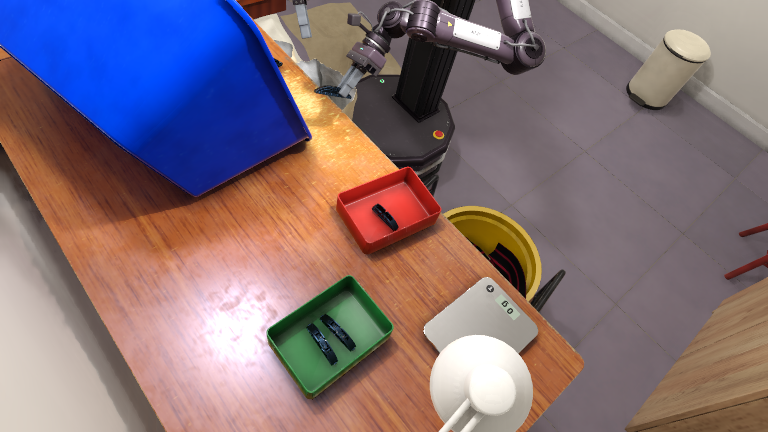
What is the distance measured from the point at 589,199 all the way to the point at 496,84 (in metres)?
0.827

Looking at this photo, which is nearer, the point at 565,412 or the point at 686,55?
the point at 565,412

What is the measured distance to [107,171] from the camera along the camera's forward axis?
3.614ft

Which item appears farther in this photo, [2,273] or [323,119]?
[323,119]

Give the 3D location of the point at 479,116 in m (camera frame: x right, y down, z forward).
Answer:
(0.499, -0.520, 2.465)

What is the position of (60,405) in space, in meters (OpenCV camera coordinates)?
(-0.387, 0.227, 0.565)

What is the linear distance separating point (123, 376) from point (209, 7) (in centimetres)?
90.9

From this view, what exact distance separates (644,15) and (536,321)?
260.4 cm

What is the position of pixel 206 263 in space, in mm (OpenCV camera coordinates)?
(-383, 103, 1018)

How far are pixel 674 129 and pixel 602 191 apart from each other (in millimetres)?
764

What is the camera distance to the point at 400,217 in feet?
3.811

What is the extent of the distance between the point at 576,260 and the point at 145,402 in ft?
5.621

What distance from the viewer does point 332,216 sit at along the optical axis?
1135 millimetres

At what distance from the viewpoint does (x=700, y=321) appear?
2000 mm

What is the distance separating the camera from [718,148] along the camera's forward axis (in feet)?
8.660

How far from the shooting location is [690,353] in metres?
1.739

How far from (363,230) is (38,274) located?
0.660 meters

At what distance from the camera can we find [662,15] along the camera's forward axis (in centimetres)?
277.6

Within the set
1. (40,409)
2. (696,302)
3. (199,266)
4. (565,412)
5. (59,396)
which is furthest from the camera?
(696,302)

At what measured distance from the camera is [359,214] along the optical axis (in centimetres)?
114.7

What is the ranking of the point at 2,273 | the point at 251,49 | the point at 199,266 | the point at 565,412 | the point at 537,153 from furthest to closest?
the point at 537,153 → the point at 565,412 → the point at 199,266 → the point at 251,49 → the point at 2,273

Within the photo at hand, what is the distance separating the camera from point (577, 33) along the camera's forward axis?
303.4cm

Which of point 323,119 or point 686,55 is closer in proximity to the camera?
point 323,119
